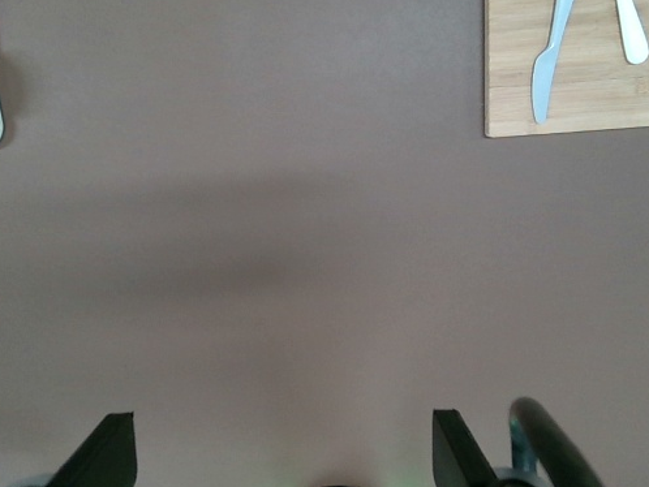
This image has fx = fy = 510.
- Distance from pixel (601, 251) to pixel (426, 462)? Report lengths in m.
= 0.371
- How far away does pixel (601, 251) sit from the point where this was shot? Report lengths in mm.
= 625
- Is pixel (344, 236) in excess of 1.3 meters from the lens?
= Nope
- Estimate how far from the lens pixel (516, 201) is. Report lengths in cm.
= 61.1
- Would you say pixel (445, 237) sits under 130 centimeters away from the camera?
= Yep
